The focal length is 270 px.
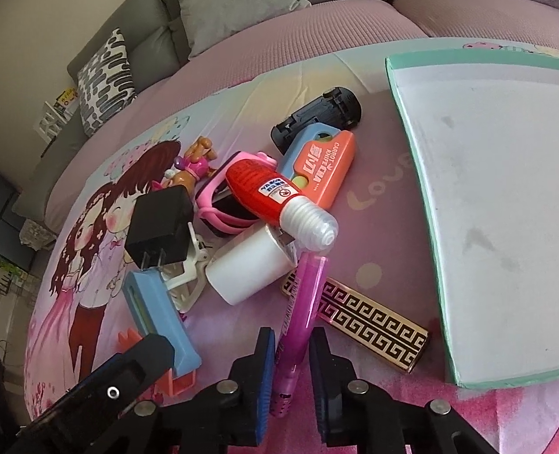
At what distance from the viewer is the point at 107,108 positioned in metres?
0.880

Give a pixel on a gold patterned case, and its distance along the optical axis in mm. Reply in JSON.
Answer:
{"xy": [371, 323], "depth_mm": 106}

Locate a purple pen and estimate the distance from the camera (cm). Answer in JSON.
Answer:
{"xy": [304, 301], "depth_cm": 10.9}

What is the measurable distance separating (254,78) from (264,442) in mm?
404

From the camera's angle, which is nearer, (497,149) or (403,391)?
(403,391)

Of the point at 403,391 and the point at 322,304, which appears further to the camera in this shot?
the point at 322,304

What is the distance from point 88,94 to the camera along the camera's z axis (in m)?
0.854

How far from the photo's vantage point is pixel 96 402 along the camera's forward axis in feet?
0.217

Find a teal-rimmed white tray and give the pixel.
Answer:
(524,196)

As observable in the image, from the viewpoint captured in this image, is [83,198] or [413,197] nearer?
[413,197]

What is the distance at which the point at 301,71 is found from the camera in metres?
0.291

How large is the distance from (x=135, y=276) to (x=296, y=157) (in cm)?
12.1

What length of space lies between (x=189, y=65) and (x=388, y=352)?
83.2 centimetres

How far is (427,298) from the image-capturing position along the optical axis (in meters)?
0.111

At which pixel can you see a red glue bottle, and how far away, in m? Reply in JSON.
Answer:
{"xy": [270, 192], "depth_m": 0.131}

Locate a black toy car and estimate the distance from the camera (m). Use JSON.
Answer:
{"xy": [322, 117], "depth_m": 0.189}

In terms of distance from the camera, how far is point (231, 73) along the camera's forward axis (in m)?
0.433

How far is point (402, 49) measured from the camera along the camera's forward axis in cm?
24.3

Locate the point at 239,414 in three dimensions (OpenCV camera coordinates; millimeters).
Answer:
(-12, 54, 64)

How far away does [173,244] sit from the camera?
15.5 cm

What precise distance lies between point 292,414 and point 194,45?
0.919m

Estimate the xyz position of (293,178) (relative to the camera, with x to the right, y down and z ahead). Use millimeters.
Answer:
(8, -30, 164)

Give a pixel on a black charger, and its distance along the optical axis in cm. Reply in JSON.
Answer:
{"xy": [161, 227], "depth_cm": 15.6}
